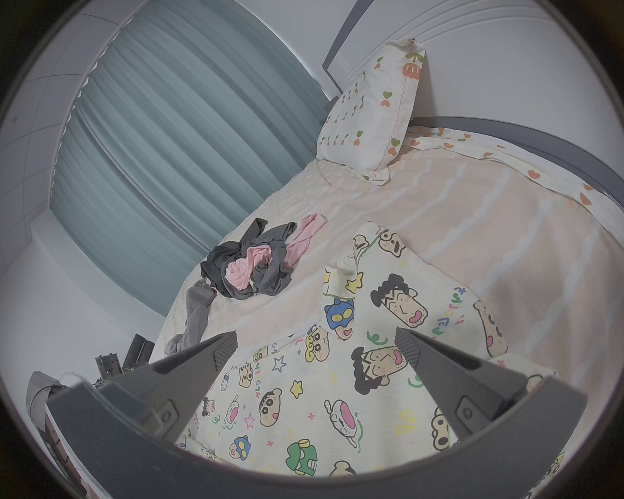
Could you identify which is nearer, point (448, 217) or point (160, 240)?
point (448, 217)

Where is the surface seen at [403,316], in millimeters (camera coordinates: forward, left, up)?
(153, -94, -68)

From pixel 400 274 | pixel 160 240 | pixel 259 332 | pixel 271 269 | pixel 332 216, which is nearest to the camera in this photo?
pixel 400 274

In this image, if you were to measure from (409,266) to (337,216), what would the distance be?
22.7 centimetres

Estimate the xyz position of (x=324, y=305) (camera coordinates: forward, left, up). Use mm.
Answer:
(215, -17, -74)

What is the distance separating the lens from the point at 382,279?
180 millimetres

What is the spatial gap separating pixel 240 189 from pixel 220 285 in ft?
3.597

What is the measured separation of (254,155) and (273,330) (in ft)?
4.234

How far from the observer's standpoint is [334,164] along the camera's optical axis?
642mm

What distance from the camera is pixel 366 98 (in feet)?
1.146

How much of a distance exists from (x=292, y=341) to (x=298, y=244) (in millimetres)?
220

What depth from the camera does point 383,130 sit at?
33.9 cm

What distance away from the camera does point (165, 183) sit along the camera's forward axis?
109.2 centimetres

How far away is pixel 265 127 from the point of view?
1058mm

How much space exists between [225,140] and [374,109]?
1177mm

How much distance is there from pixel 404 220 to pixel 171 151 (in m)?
1.639

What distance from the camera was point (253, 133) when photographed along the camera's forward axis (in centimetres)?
106.3

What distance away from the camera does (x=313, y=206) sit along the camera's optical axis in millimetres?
493

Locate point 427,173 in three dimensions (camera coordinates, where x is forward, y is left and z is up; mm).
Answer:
(275, -229, 150)

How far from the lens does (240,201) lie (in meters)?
1.328

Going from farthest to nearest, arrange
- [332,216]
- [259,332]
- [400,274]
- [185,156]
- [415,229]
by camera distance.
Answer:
[185,156], [332,216], [259,332], [415,229], [400,274]

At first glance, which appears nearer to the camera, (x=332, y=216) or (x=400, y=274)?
(x=400, y=274)
